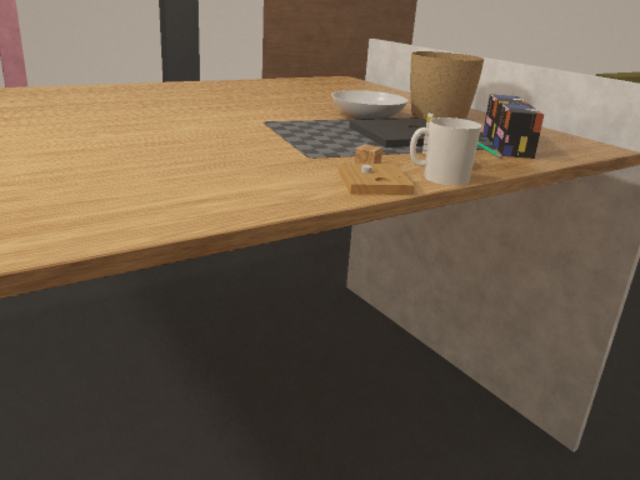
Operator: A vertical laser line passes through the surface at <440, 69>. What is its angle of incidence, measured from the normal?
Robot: 87 deg.
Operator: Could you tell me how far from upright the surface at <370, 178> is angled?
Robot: 86 deg.
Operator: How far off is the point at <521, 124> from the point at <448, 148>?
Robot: 272 millimetres.
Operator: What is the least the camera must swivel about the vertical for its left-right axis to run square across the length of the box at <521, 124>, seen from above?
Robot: 3 deg.
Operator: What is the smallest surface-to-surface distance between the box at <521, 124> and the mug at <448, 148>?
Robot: 178 millimetres.
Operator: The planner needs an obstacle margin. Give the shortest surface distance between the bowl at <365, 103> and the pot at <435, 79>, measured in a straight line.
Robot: 23 millimetres.
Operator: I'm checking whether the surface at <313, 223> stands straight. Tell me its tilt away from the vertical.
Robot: 1 deg.
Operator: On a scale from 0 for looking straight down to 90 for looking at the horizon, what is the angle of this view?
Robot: 66 deg.
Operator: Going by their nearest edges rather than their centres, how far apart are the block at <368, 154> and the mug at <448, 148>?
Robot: 56 millimetres.
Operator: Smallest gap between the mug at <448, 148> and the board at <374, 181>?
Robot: 26 millimetres.
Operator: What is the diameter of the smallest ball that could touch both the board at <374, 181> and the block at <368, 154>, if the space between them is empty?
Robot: 7 millimetres.
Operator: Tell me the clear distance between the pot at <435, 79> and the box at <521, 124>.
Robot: 93 millimetres.
